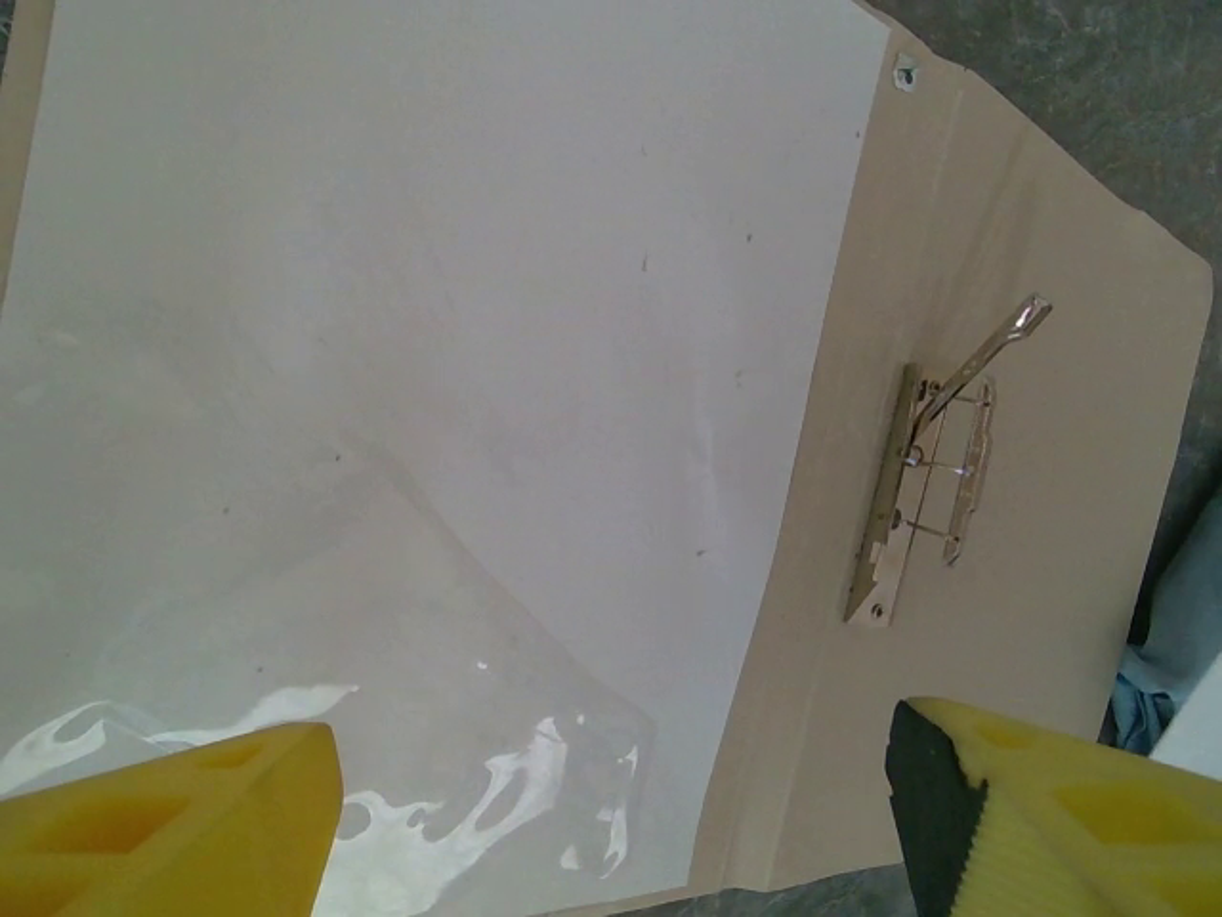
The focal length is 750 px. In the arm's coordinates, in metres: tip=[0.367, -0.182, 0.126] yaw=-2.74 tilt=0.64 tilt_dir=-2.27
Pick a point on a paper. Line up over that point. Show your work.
Paper: at (409, 329)
Where the gripper would land: (367, 538)
Gap right in the image ≈ 0.014 m
Gap up in the image ≈ 0.052 m
Image right, in the arm's axes = (cos(yaw), sin(yaw)) = (cos(-2.74), sin(-2.74)) = (-0.920, -0.391)
Image up, in the arm's axes = (-sin(yaw), cos(yaw)) = (0.391, -0.920)
Move = gap right × image right + gap up × image up = 0.014 × (-0.920, -0.391) + 0.052 × (0.391, -0.920) = (0.007, -0.053) m
New position = tip + move = (0.367, -0.182) + (0.007, -0.053) = (0.374, -0.235) m
Length of the move = √(0.007² + (-0.053)²) = 0.053 m
Lined up already (within 0.02 m)? 0.053 ≥ 0.02, so no
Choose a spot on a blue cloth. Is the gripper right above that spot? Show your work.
Blue cloth: at (1159, 673)
Where the gripper would land: (367, 538)
Gap right in the image ≈ 0.374 m
Gap up in the image ≈ -0.127 m
Image right, in the arm's axes = (cos(yaw), sin(yaw)) = (cos(-2.74), sin(-2.74)) = (-0.920, -0.391)
Image up, in the arm's axes = (-sin(yaw), cos(yaw)) = (0.391, -0.920)
Move = gap right × image right + gap up × image up = 0.374 × (-0.920, -0.391) + (-0.127) × (0.391, -0.920) = (-0.394, -0.029) m
New position = tip + move = (0.367, -0.182) + (-0.394, -0.029) = (-0.027, -0.211) m
Length of the move = √((-0.394)² + (-0.029)²) = 0.395 m
Lined up (within 0.02 m)? 0.395 ≥ 0.02, so no
